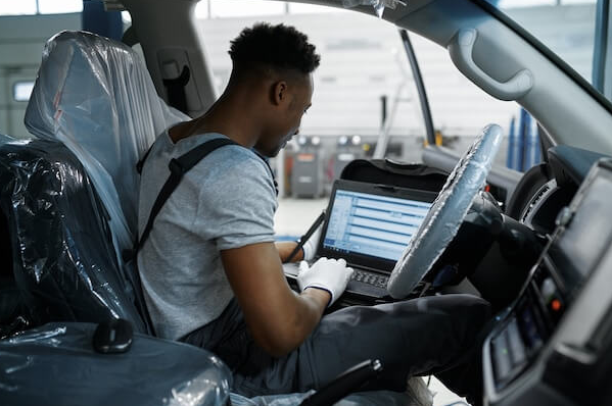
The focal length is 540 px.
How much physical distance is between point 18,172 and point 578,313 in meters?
1.20

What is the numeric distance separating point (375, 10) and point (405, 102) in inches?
289

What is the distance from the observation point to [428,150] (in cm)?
384

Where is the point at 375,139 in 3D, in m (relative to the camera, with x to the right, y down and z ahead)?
(1.19, -1.10, 9.19)

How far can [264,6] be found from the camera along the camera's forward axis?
9.82 metres

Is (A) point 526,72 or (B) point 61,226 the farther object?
(A) point 526,72

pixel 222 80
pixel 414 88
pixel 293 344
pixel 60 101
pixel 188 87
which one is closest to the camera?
pixel 293 344

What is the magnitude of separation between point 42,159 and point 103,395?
638 mm

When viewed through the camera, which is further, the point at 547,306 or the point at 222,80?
the point at 222,80

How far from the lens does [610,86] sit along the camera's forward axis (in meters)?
1.74

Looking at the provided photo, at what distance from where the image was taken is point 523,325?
791mm

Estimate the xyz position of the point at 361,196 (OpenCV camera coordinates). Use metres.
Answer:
(0.21, -0.03, 2.05)

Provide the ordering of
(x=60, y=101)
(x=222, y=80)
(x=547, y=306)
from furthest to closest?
(x=222, y=80)
(x=60, y=101)
(x=547, y=306)

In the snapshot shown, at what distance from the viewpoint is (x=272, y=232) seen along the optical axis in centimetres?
111

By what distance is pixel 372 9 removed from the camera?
1.82 m

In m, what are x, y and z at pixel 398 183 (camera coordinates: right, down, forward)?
(0.36, -0.08, 2.08)

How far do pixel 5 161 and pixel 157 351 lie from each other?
638 mm

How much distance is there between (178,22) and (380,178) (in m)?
1.06

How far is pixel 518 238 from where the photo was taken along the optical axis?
1.14 meters

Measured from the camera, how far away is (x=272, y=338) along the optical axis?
1.12 metres

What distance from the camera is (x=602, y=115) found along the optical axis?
1528 millimetres

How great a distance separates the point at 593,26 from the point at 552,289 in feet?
4.88

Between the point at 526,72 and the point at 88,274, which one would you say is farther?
the point at 526,72
